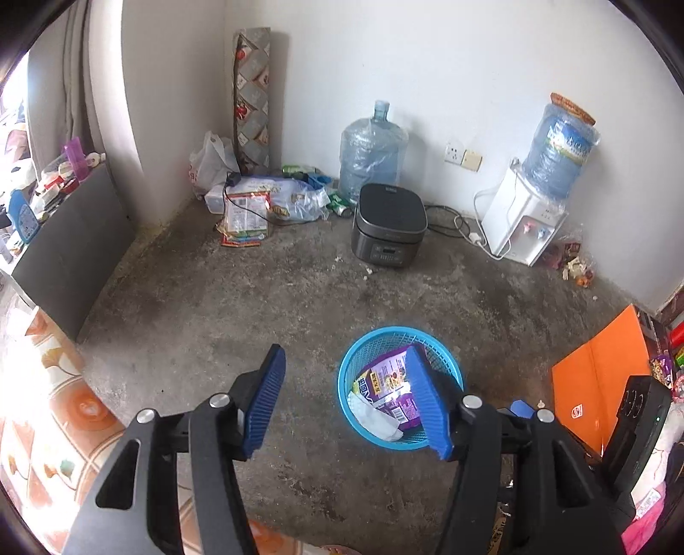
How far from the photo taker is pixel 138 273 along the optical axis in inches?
31.35

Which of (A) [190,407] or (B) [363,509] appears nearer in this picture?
(B) [363,509]

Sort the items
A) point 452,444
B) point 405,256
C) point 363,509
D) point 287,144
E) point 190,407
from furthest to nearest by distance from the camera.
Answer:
point 287,144, point 405,256, point 190,407, point 363,509, point 452,444

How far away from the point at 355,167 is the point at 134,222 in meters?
1.05

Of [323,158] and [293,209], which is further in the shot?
[323,158]

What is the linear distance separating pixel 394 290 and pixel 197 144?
42.57 inches

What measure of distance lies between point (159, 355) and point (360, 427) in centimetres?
62.0

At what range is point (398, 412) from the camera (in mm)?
479

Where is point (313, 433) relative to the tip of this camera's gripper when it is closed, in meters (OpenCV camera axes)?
(-0.070, 0.324, 0.445)

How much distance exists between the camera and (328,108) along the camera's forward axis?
0.99 meters

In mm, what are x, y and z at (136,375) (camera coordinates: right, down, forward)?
(-616, 265, 577)

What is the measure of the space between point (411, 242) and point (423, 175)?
0.54 meters

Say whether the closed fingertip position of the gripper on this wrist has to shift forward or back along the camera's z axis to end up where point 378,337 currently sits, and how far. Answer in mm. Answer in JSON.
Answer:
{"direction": "forward", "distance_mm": 402}

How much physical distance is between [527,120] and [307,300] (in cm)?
120.5

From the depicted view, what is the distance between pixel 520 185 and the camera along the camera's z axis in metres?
0.85

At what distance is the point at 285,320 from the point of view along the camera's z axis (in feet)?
2.50

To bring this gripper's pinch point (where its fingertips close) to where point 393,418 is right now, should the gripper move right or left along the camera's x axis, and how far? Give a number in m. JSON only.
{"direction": "right", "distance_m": 0.107}

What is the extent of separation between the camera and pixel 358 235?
2.835 feet

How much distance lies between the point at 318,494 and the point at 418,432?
0.946ft

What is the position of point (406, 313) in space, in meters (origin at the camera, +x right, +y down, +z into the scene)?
(0.205, 0.083, 0.822)

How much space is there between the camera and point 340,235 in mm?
1013

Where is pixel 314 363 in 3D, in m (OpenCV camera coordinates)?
(-0.075, 0.206, 0.692)

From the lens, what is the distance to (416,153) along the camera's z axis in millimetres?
1067

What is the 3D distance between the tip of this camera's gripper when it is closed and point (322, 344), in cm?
61.4

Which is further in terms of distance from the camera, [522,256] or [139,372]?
[522,256]

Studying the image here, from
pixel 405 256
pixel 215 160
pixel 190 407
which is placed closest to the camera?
pixel 190 407

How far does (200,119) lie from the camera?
2.921 feet
